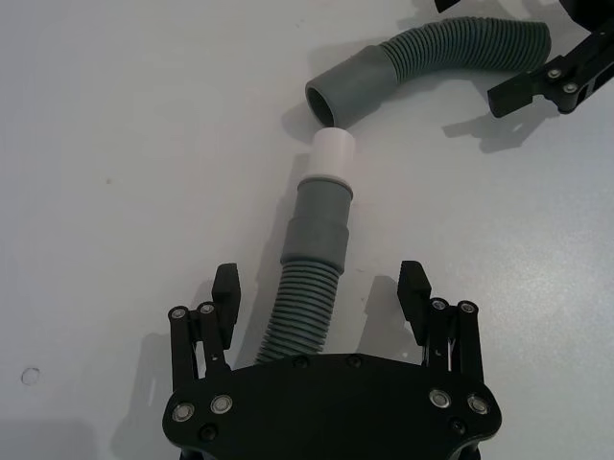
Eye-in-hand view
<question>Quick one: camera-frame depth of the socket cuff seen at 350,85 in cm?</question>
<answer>17.9 cm</answer>
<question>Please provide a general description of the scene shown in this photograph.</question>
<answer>Two grey-green flexible hose pieces lie on a plain, light-coloured surface, and one of them has a white cylindrical end. A black mechanical gripper with two open fingers extends from the bottom edge over the nearer hose. Parts of another black mechanical device are visible at the upper right, near the other hose.</answer>
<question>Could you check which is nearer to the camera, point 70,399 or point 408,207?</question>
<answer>point 70,399</answer>
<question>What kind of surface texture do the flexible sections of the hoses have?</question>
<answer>Ribbed, with closely spaced rings</answer>
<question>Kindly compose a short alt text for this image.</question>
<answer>A black gripper is positioned over one of two grey-green hose pieces on a light surface.</answer>
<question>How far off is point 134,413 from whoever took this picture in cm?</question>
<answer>14.4 cm</answer>
